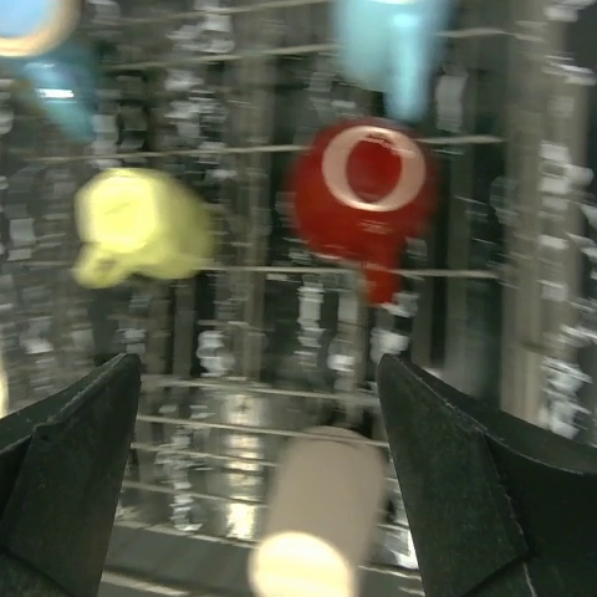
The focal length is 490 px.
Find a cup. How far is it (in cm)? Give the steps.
Pixel: (362, 187)
Endpoints: (325, 255), (415, 139)
Apparent size = √((415 − 325)² + (255 − 139)²) = 147 px
Real size ≈ 10.3 cm
Distance from the camera = focal length × real size ÷ apparent size = 490 × 10.3 ÷ 147 = 34.3 cm
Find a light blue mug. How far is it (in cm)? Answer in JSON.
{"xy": [389, 40], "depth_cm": 33.0}
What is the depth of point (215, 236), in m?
0.486
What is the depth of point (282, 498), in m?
0.319
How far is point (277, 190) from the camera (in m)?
0.470
